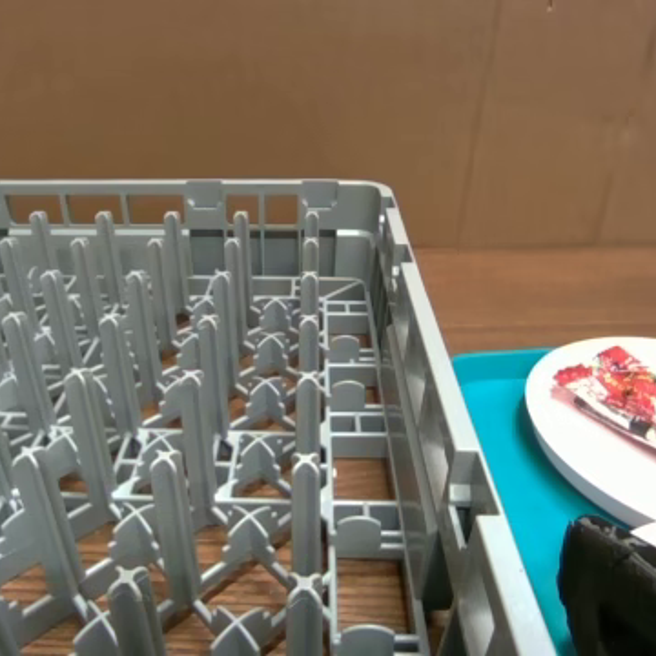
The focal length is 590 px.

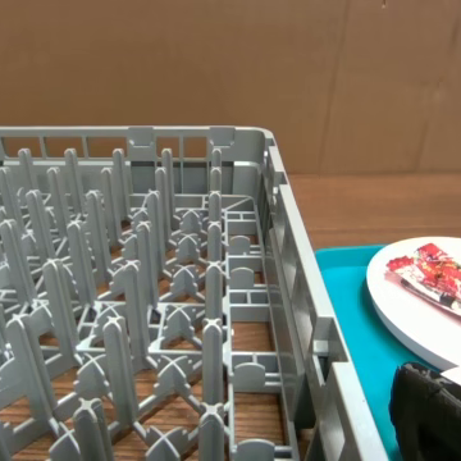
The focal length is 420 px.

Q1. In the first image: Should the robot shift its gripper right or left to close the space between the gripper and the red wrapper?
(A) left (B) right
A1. (B)

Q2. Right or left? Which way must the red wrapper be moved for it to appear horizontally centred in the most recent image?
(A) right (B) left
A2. (B)

